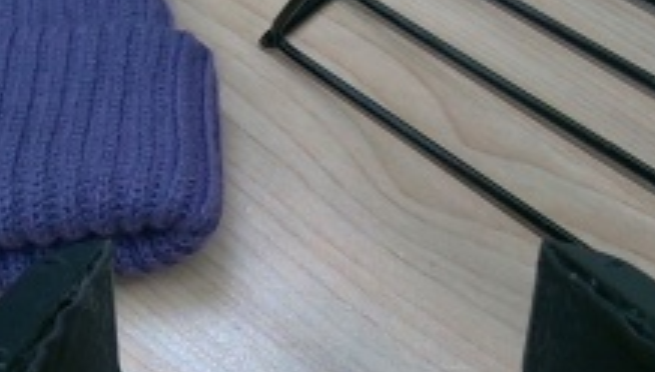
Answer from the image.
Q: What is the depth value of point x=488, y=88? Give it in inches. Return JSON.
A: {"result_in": 7.8}
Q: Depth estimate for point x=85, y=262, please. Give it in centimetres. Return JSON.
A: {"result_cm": 9.1}
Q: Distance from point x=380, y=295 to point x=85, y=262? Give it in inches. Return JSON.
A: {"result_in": 3.3}
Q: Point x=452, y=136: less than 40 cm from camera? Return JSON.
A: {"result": true}
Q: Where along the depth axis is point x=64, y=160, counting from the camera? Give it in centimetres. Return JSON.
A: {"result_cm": 14.4}
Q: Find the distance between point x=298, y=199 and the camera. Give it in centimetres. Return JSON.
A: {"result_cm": 17.2}
